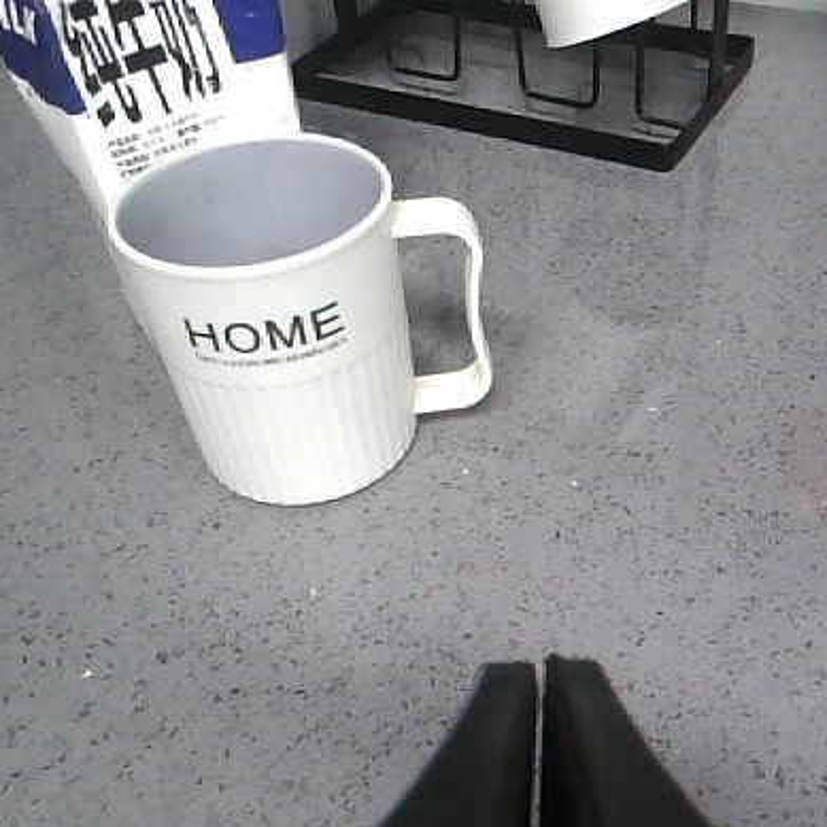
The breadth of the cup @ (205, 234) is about 105 millimetres.
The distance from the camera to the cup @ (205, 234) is 349 millimetres.
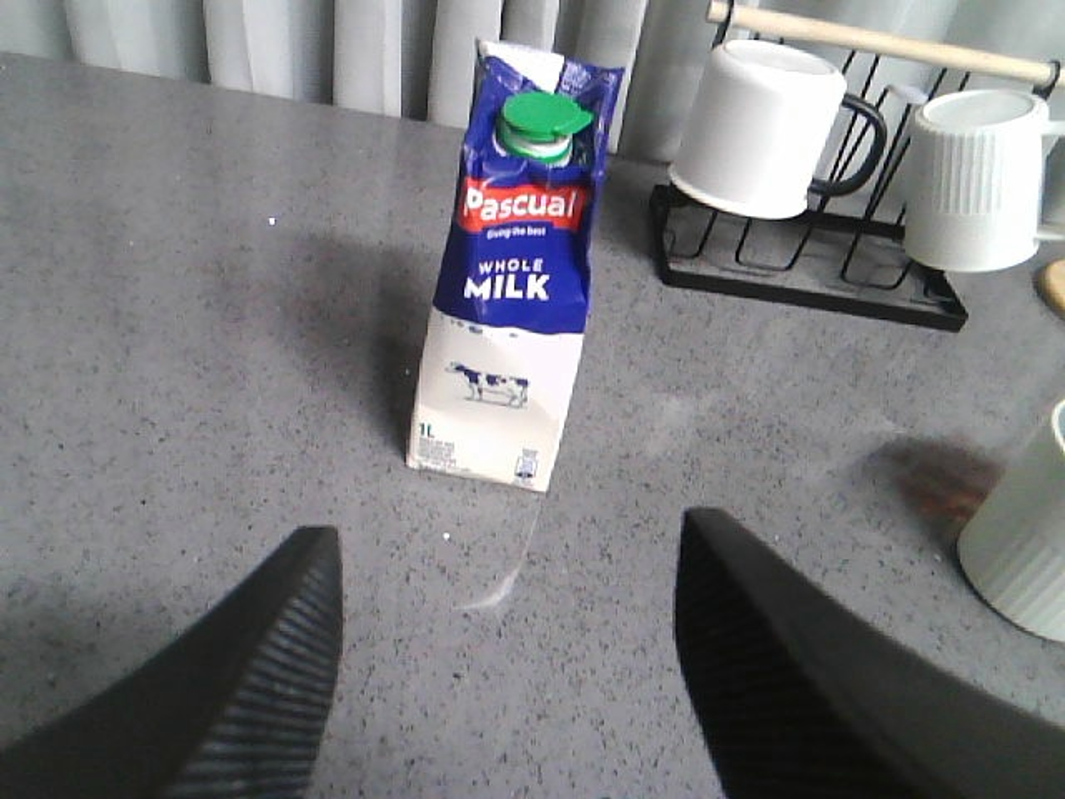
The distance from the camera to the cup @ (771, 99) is 493 millimetres.
